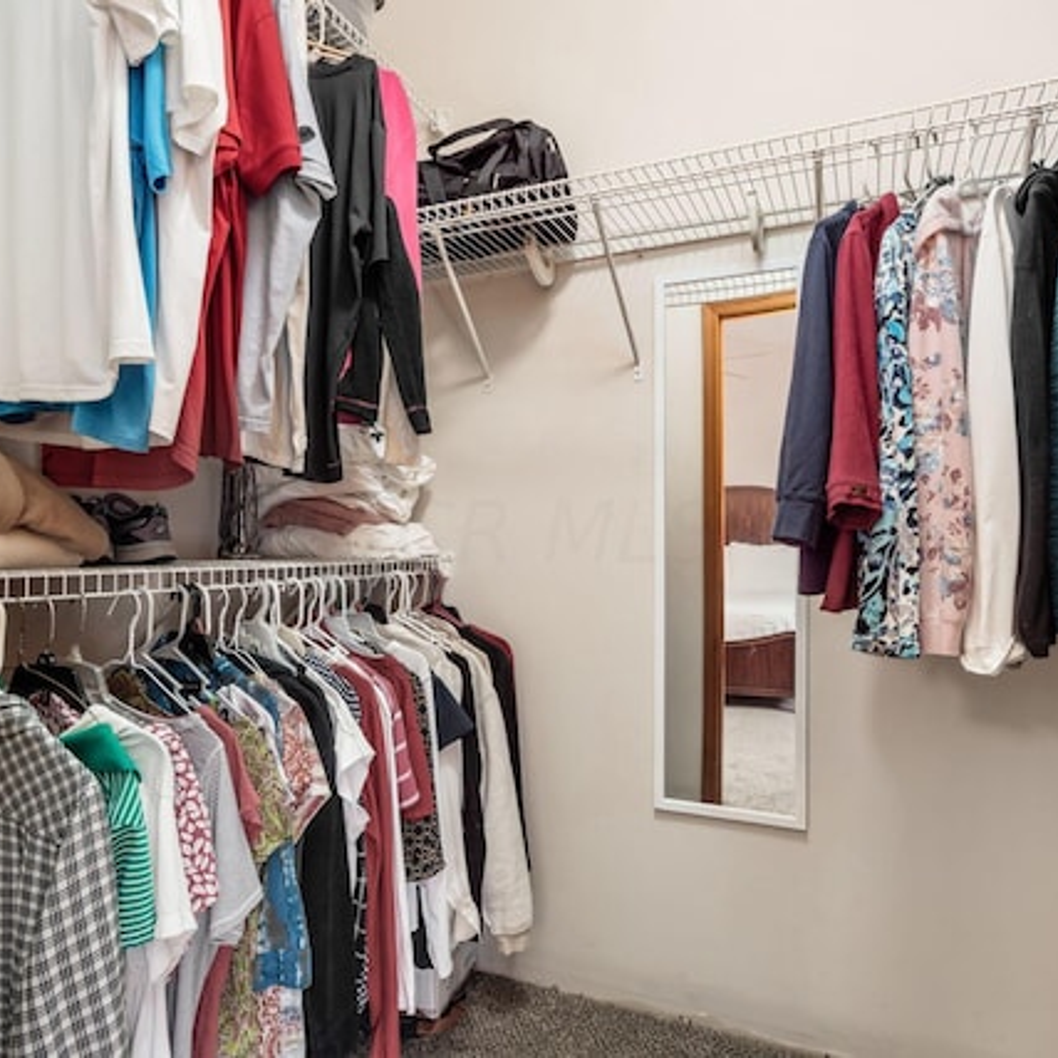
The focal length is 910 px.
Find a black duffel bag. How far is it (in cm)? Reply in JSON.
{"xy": [499, 172], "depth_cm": 234.0}
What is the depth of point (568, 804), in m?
2.60
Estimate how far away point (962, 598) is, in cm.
173.2
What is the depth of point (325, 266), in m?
1.81
